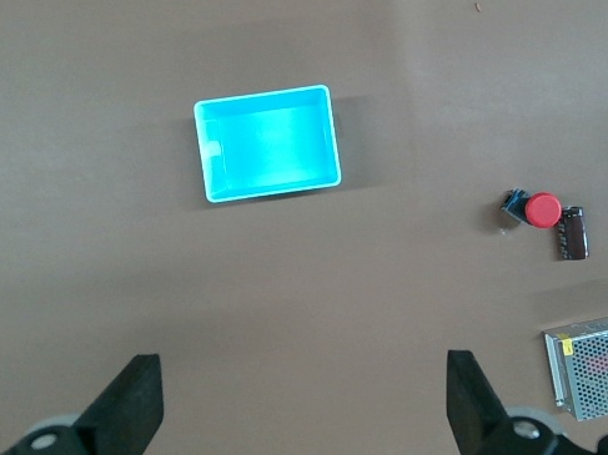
Question: Looking at the image, is the red button situated on the gripper's left or right?
Answer: Right

Question: Tell me how much farther the gripper must advance to line up with the red button.
Answer: 35.3 cm

